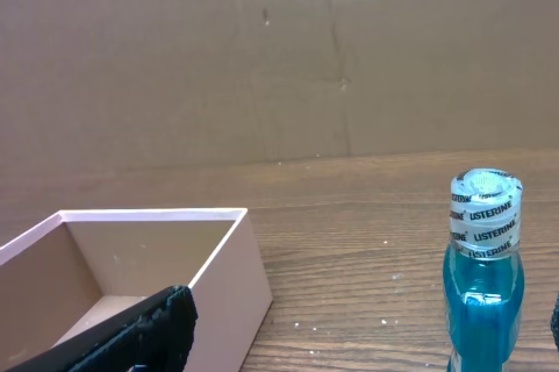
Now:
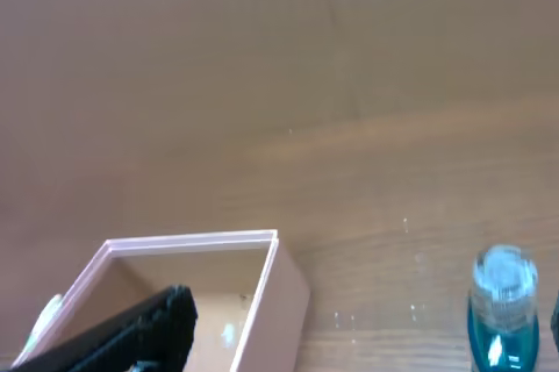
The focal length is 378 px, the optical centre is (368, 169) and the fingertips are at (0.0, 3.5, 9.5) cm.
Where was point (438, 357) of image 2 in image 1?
out of view
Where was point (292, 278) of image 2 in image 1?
[253, 266]
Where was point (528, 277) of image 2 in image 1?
[511, 186]
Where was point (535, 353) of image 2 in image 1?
[519, 294]
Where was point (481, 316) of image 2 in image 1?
[459, 245]
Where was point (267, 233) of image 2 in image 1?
[236, 210]
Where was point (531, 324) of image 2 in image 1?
[515, 257]
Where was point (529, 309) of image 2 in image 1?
[512, 230]
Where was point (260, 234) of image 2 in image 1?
[228, 212]
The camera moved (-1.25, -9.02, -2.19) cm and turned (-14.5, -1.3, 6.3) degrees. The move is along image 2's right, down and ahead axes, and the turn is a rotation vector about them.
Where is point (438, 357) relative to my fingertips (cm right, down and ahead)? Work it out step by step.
Match in image 1: out of view, so can't triangulate
Depth ≈ 32.4 cm
Right of the camera = (x − centre x) × depth ÷ focal length = (438 − 368) × 32.4 ÷ 378 = 6.0 cm
Down from the camera = (y − centre y) × depth ÷ focal length = (357 − 169) × 32.4 ÷ 378 = 16.1 cm
From the fingertips = (right, down, depth) − fingertips = (6.0, 16.1, 32.4) − (0.0, 3.5, 9.5) = (6.0, 12.6, 22.9) cm
Would the fingertips close on that exact spot? no
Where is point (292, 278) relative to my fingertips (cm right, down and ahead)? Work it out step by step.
Match in image 1: (253, 266)
Lens distortion: small
Corrected for the turn = (253, 266) rotated by (14.5, 1.3, -6.3) degrees = (272, 179)
Shift in y = 179 − 278 = -99 px
Pixels from centre = 179 − 169 = 10 px
Depth = (focal length × move down − pixels from centre × move ahead) ÷ shift = (378 × (-9.02) − 10 × (-2.19)) ÷ (-99) = (-3409.56 − (-21.9)) ÷ (-99) = -3387.66 ÷ (-99) = 34.2 cm
Right of the camera = (x − centre x) × depth ÷ focal length = (292 − 368) × 34.2 ÷ 378 = -6.9 cm
Down from the camera = (y − centre y) × depth ÷ focal length = (278 − 169) × 34.2 ÷ 378 = 9.9 cm
From the fingertips = (right, down, depth) − fingertips = (-6.9, 9.9, 34.2) − (0.0, 3.5, 9.5) = (-6.9, 6.4, 24.7) cm
Would the fingertips close on that exact spot? no
